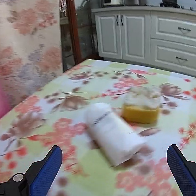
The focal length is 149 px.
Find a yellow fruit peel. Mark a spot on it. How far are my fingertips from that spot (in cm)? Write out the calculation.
Where the fingertips would meet: at (115, 149), depth ≈ 12.9 cm
Yellow fruit peel: at (141, 109), depth ≈ 20.3 cm
Forward = object depth - fingertip depth = 20.3 - 12.9 = 7.4 cm
Right of the fingertips ≈ 3.6 cm
Down from the fingertips ≈ -3.5 cm
Total distance = √(forward² + right² + down²) = √(7.4² + 3.6² + (-3.5)²) = 8.9 cm
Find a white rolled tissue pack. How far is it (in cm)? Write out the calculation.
Pixel: (113, 133)
Edges: (97, 143), (123, 119)
Size in the image = √((123 - 97)² + (143 - 119)²) = 35 px
Real size ≈ 4.3 cm
Depth = focal length · real size / size in the image = 149 · 4.3 / 35 = 18.3 cm
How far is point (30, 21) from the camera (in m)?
0.45
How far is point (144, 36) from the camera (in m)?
1.49
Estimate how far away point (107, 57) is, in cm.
196.6
